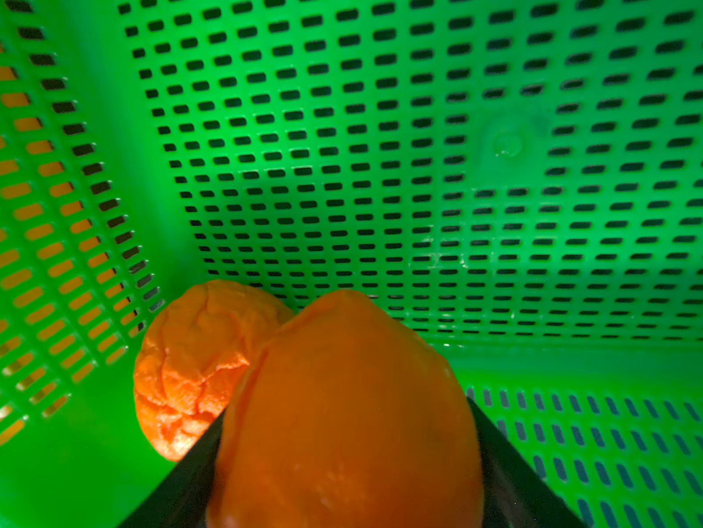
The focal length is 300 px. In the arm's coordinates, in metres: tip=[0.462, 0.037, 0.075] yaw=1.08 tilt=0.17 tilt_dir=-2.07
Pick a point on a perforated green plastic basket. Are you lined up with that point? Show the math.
Perforated green plastic basket: at (423, 161)
Where the gripper would land: (366, 293)
Offset right in the picture ≈ 0.022 m
Offset up in the picture ≈ 0.064 m
Picture right, in the arm's axes = (cos(yaw), sin(yaw)) = (cos(1.08), sin(1.08)) = (0.471, 0.882)
Picture up, in the arm's axes = (-sin(yaw), cos(yaw)) = (-0.882, 0.471)
Move = offset right × picture right + offset up × picture up = 0.022 × (0.471, 0.882) + 0.064 × (-0.882, 0.471) = (-0.046, 0.050) m
Target = tip + move = (0.462, 0.037) + (-0.046, 0.050) = (0.416, 0.087) m
Length of the move = √((-0.046)² + 0.050²) = 0.068 m
Lined up (within 0.02 m)? 0.068 ≥ 0.02, so no
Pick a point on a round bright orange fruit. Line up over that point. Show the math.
Round bright orange fruit: at (345, 417)
Where the gripper would land: (366, 293)
Offset right in the picture ≈ 0.004 m
Offset up in the picture ≈ 0.029 m (as if seen from straight overhead; perspective puts the point's pixel below the landing spot)
Picture right, in the arm's axes = (cos(yaw), sin(yaw)) = (cos(1.08), sin(1.08)) = (0.471, 0.882)
Picture up, in the arm's axes = (-sin(yaw), cos(yaw)) = (-0.882, 0.471)
Move = offset right × picture right + offset up × picture up = 0.004 × (0.471, 0.882) + 0.029 × (-0.882, 0.471) = (-0.024, 0.017) m
Target = tip + move = (0.462, 0.037) + (-0.024, 0.017) = (0.438, 0.054) m
Length of the move = √((-0.024)² + 0.017²) = 0.029 m
Already lined up (within 0.02 m)? 0.029 ≥ 0.02, so no
